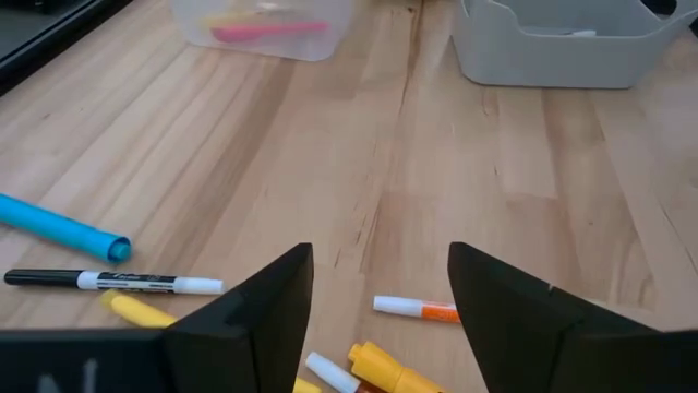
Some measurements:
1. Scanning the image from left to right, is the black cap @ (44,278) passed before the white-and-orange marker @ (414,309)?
yes
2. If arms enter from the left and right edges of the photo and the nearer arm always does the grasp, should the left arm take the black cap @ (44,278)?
yes
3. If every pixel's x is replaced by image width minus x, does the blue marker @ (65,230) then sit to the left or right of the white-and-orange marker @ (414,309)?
right
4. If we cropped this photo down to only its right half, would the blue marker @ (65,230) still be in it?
no
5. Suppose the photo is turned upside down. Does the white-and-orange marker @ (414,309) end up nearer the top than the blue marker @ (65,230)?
yes
